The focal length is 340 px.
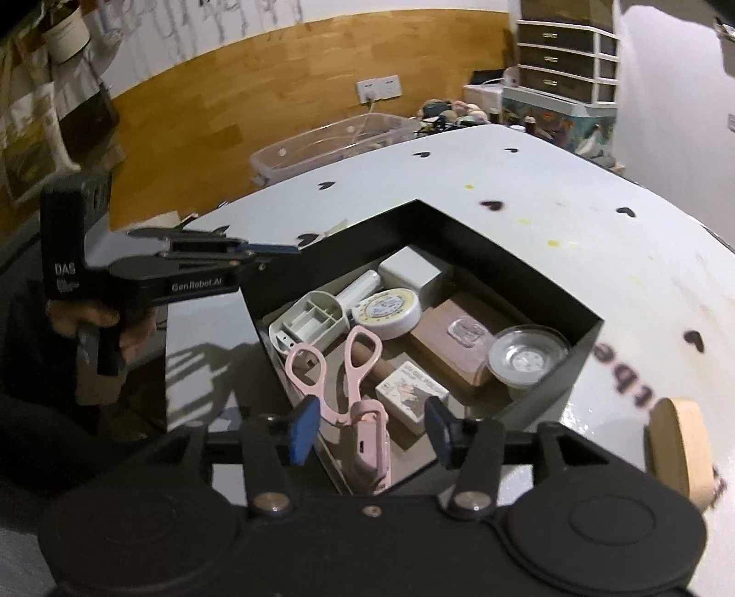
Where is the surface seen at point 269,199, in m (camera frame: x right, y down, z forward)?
(-0.176, -0.201, 0.529)

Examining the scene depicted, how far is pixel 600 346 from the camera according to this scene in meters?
0.236

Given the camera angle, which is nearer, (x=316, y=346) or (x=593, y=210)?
(x=316, y=346)

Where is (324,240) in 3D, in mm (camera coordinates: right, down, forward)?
(-42, -65, 276)

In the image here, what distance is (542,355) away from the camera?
20.0cm

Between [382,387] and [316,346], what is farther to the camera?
[316,346]

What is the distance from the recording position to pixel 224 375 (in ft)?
0.935

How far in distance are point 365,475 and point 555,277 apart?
0.834 feet

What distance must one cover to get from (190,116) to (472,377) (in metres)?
1.142

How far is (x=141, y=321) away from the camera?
20.6cm

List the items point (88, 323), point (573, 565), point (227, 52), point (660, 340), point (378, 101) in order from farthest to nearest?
point (378, 101)
point (227, 52)
point (660, 340)
point (88, 323)
point (573, 565)

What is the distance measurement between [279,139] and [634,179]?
129.7 cm

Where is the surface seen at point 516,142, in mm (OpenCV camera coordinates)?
(269, -339, 553)

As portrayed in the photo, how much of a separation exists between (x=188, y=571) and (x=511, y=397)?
21.4 centimetres

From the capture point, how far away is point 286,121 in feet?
3.283

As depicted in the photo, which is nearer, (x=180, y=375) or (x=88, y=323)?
(x=88, y=323)

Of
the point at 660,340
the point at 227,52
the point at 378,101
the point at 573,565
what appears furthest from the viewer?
the point at 378,101

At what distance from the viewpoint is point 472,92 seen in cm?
110.2

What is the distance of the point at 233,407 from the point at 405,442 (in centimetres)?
14.5

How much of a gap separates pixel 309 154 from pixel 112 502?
952 mm

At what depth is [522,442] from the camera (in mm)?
83

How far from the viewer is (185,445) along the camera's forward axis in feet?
0.248

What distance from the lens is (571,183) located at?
0.424 m
